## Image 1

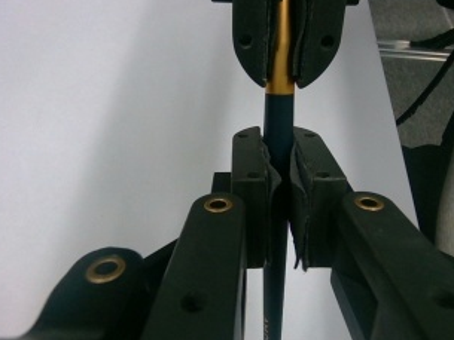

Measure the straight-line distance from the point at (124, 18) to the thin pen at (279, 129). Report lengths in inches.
Around 10.3 in.
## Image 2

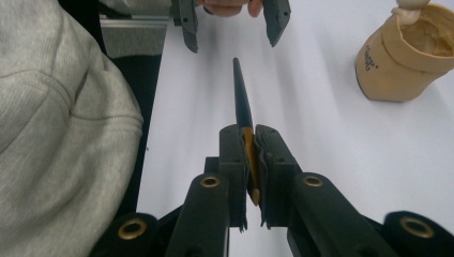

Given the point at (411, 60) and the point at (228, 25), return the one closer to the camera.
The point at (411, 60), it seems.
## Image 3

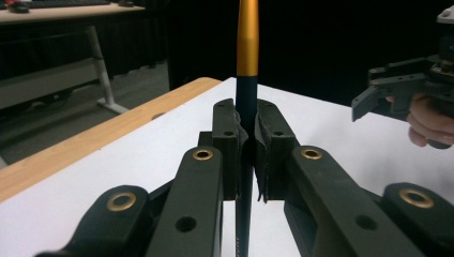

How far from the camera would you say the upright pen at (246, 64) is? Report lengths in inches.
Somewhere near 3.7 in.
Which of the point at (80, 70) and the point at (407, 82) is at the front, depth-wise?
The point at (407, 82) is closest.
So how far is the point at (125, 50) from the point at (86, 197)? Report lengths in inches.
Straight line: 90.3 in.
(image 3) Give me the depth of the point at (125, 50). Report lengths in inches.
Looks like 88.9 in.
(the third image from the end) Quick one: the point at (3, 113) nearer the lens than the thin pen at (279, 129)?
No
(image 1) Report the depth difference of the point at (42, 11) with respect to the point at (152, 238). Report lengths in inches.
by 4.9 in
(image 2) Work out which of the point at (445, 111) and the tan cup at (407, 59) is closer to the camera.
The tan cup at (407, 59) is the nearer one.
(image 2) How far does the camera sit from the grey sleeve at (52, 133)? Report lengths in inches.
Estimated at 8.7 in.
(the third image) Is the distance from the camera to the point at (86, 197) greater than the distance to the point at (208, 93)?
No
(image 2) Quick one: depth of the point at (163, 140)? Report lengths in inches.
Depth: 9.6 in.
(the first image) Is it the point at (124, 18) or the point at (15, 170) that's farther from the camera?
The point at (124, 18) sits farther back.
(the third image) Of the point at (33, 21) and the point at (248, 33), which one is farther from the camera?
The point at (33, 21) is the farther one.
